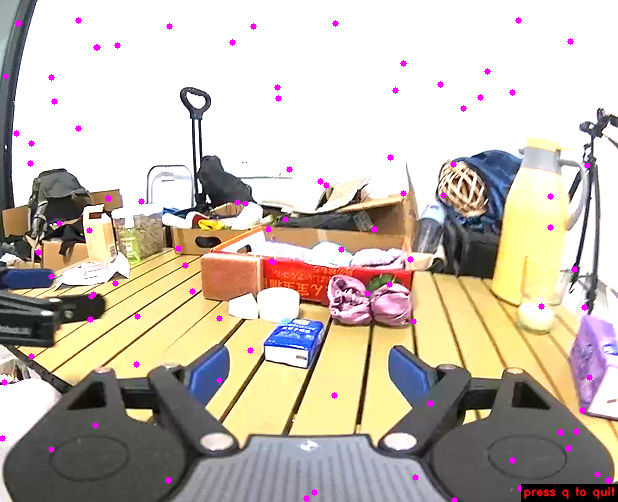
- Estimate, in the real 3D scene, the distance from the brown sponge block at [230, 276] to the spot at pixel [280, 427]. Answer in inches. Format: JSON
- {"value_in": 10.6}
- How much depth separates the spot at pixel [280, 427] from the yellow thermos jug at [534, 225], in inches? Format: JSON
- {"value_in": 7.6}
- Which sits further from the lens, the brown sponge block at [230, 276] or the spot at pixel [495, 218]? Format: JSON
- {"value": "spot at pixel [495, 218]"}
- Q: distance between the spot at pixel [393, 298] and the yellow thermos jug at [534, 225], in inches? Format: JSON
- {"value_in": 11.6}
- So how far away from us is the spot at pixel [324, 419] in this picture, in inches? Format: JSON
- {"value_in": 9.7}
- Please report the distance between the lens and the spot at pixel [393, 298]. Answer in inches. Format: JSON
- {"value_in": 15.2}
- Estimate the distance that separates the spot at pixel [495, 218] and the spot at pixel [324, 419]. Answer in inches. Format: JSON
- {"value_in": 35.7}
